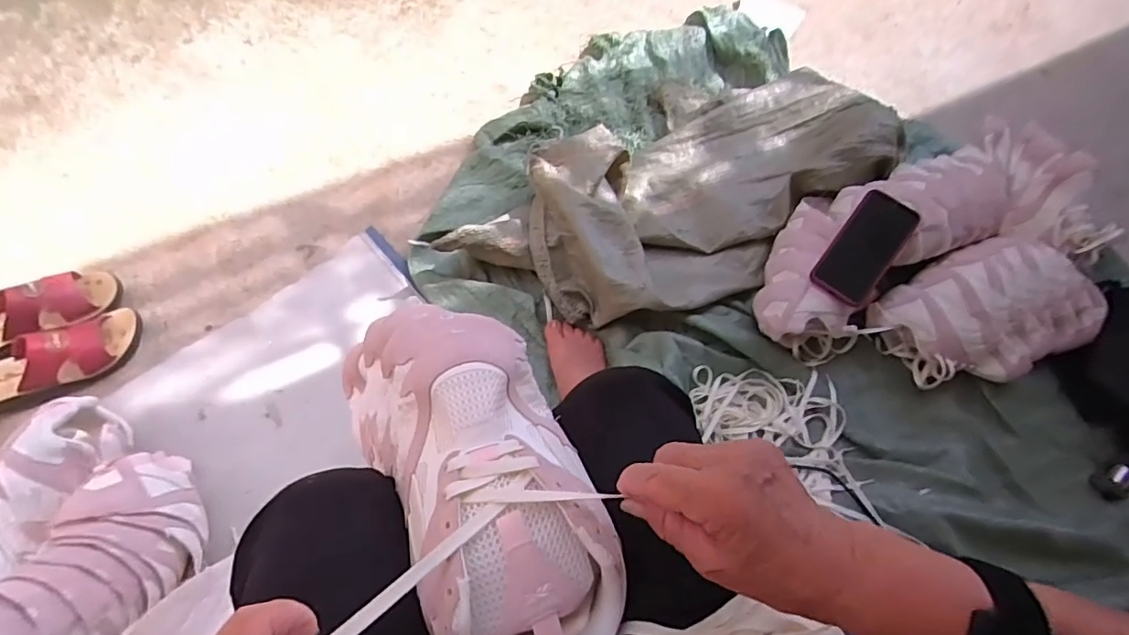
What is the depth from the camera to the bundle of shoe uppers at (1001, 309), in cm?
86.3
